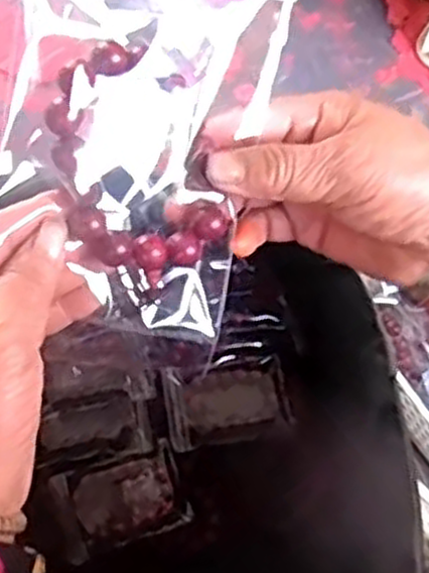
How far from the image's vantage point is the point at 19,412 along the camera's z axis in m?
0.27

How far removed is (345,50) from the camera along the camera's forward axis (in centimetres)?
108.2

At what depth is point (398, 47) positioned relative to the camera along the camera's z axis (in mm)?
1070

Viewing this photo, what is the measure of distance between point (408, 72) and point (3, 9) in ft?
1.82

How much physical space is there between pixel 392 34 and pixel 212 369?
0.57 metres

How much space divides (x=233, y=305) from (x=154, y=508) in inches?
8.48

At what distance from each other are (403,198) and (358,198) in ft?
0.06

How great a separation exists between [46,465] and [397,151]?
1.782 ft

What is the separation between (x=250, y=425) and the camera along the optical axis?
0.77 m

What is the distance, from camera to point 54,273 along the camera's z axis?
0.963 ft

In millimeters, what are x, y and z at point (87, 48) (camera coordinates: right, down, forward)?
(-49, -91, 294)

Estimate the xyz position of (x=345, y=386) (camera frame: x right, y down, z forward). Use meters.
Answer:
(0.127, 0.097, 0.816)

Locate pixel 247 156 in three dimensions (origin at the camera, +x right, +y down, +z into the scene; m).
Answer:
(0.013, -0.052, 0.315)

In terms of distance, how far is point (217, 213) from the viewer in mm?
330

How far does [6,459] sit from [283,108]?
7.01 inches

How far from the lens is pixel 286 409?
78.7 cm

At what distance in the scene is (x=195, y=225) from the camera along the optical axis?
1.082 feet

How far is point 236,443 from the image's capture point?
0.77m
